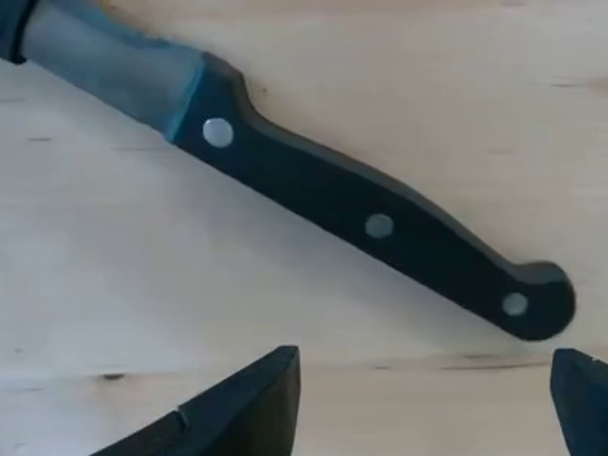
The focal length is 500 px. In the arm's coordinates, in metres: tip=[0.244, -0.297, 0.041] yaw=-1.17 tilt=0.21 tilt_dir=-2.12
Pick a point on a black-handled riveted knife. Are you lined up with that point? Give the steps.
Black-handled riveted knife: pixel (161, 79)
Spot straight below the gripper: (402, 295)
Gap right in the image: about -0.051 m
Gap up in the image: about 0.057 m
Image right, in the arm's axes = (cos(yaw), sin(yaw)) = (cos(-1.17), sin(-1.17)) = (0.390, -0.921)
Image up, in the arm's axes = (-sin(yaw), cos(yaw)) = (0.921, 0.390)
Move = gap right * image right + gap up * image up = -0.051 * (0.390, -0.921) + 0.057 * (0.921, 0.390) = (0.033, 0.069) m
New position = tip + move = (0.244, -0.297) + (0.033, 0.069) = (0.277, -0.228) m
Distance to move = sqrt(0.033^2 + 0.069^2) = 0.076 m
Lined up (within 0.02 m)? 0.076 >= 0.02, so no
